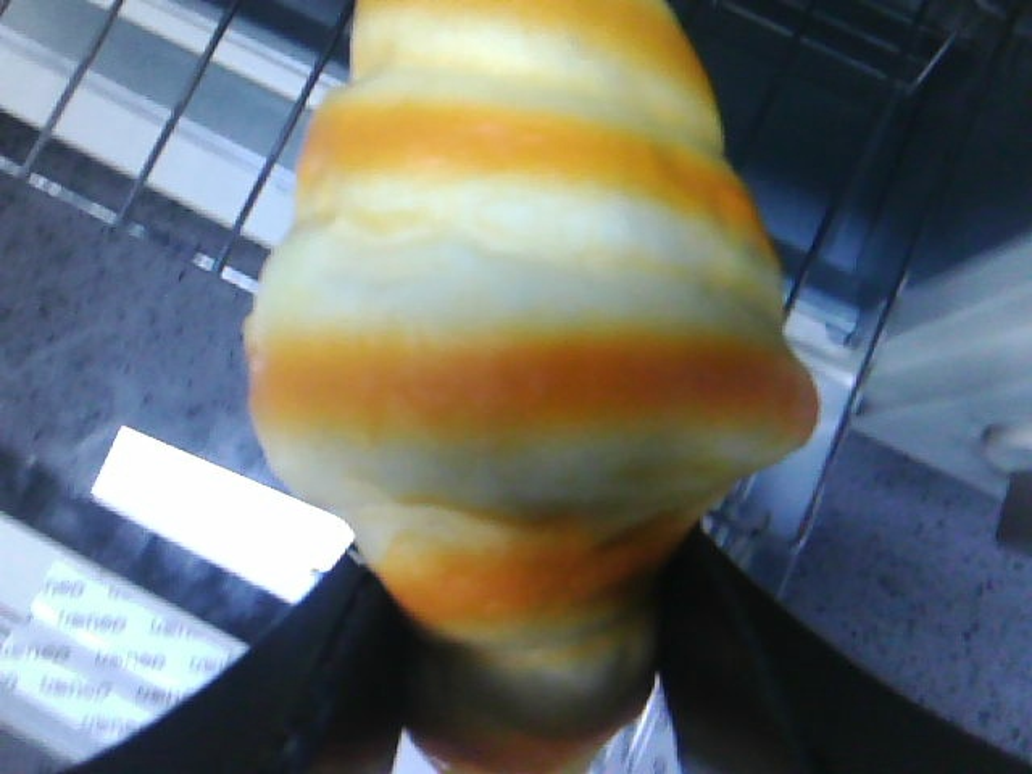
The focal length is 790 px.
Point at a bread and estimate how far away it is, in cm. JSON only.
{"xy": [521, 358], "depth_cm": 7.4}
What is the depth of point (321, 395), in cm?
8.0
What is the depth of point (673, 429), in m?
0.079
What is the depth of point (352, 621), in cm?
8.7
